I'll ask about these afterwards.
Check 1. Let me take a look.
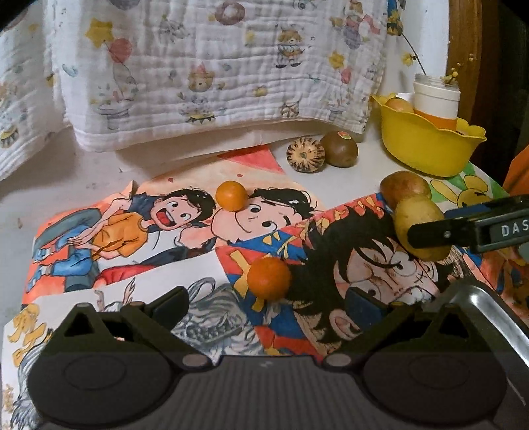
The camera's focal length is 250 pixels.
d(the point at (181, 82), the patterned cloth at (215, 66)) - 4 centimetres
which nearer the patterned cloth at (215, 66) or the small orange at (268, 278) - the small orange
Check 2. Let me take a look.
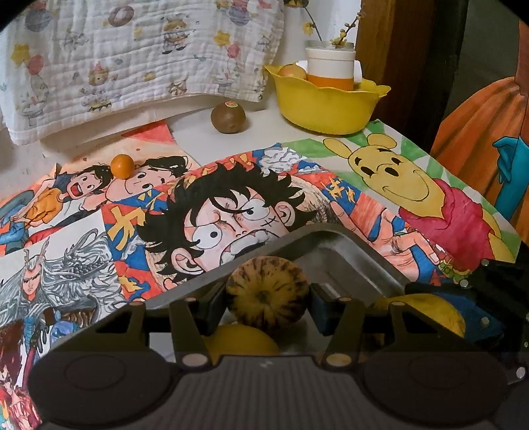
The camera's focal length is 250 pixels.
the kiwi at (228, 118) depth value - 35 centimetres
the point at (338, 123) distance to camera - 36 centimetres
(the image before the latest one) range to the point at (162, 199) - 29 centimetres
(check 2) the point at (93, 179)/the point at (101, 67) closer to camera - the point at (101, 67)
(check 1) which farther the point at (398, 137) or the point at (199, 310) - the point at (398, 137)
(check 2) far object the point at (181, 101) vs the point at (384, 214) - the point at (181, 101)
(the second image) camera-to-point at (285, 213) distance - 25 centimetres
